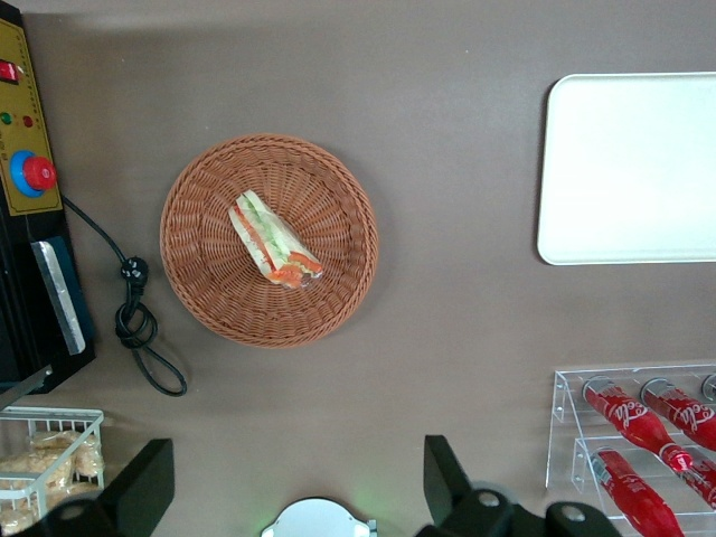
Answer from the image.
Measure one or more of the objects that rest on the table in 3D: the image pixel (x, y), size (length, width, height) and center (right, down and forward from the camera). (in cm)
1. black power cord: [134, 271]; [31.1, 8.0, 4.9]; [-32.3, 4.0, 62.5] cm

